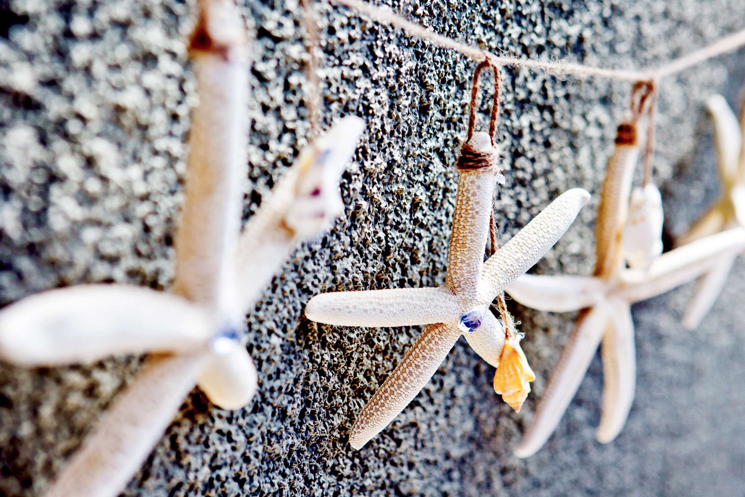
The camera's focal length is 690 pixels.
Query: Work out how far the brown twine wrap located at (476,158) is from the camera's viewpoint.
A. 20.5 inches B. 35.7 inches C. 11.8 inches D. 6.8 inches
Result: D
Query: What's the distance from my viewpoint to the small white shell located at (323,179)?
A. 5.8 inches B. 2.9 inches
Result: A
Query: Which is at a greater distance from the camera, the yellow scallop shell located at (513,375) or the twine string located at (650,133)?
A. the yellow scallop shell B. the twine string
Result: B
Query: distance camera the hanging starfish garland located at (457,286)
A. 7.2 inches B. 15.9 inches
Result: A
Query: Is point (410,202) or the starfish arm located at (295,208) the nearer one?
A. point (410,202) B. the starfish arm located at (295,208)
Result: B
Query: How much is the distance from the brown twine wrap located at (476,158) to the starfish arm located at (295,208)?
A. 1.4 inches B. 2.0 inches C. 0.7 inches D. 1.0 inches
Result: B
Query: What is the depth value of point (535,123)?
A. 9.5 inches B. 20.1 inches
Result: A
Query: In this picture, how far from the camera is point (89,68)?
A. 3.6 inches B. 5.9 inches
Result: B
